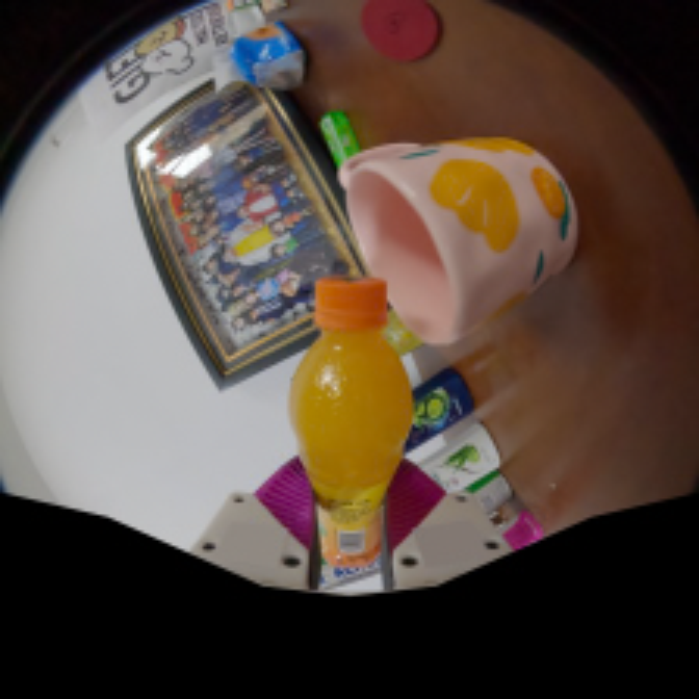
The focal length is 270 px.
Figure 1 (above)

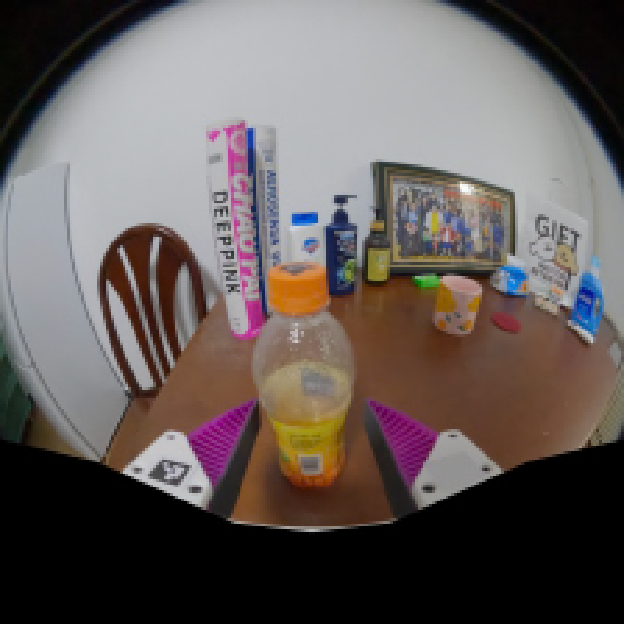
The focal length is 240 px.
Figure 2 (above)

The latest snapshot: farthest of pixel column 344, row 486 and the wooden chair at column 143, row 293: wooden chair at column 143, row 293
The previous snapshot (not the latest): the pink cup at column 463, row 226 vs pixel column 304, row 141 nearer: pink cup at column 463, row 226
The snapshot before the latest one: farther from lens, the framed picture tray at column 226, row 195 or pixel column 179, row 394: pixel column 179, row 394
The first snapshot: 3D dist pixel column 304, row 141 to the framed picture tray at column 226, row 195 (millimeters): 156
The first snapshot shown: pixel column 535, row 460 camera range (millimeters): 235
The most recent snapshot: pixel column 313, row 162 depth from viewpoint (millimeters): 634
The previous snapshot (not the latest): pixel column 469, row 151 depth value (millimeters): 83
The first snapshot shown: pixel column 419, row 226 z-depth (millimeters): 140
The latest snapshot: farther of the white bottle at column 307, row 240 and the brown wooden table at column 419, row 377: white bottle
